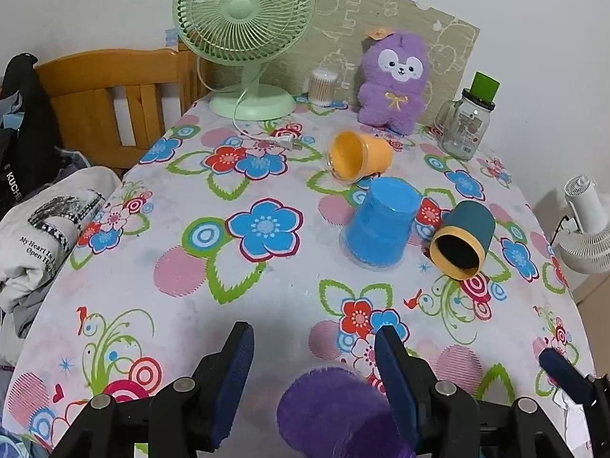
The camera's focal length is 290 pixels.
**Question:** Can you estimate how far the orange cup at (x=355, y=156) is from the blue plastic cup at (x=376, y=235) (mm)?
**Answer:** 162 mm.

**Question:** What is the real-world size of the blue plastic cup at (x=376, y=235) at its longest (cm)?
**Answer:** 9.5 cm.

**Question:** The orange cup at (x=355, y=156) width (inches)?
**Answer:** 3.6 in.

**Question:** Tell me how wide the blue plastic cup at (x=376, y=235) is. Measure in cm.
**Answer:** 5.8 cm.

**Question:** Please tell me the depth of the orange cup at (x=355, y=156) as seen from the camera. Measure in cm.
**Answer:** 38.9 cm.

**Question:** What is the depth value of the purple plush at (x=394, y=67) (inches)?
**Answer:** 18.3 in.

